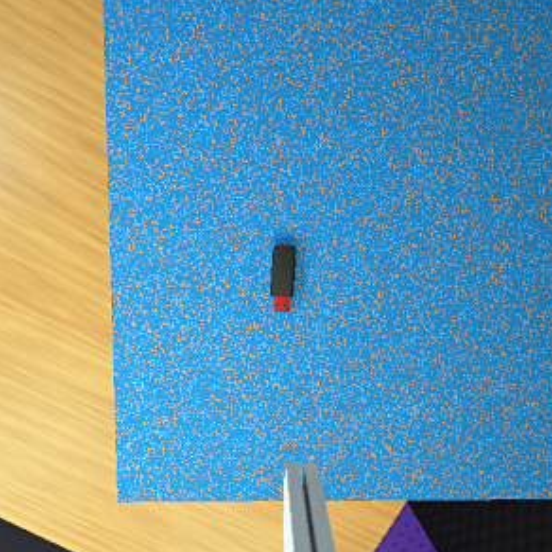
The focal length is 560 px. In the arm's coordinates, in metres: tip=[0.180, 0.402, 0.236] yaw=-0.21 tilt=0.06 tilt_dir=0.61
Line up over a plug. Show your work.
Plug: pixel (282, 276)
Spot straight below the gripper: (256, 300)
Error right in the image ~ 0.018 m
Error up in the image ~ 0.019 m
Image right, in the arm's axes = (cos(yaw), sin(yaw)) = (cos(-0.21), sin(-0.21)) = (0.978, -0.208)
Image up, in the arm's axes = (-sin(yaw), cos(yaw)) = (0.208, 0.978)
Move = error right * image right + error up * image up = 0.018 * (0.978, -0.208) + 0.019 * (0.208, 0.978) = (0.022, 0.015) m
New position = tip + move = (0.180, 0.402) + (0.022, 0.015) = (0.202, 0.417) m
Distance to move = sqrt(0.022**2 + 0.015**2) = 0.027 m
Already lined up (within 0.02 m)? 0.027 >= 0.02, so no
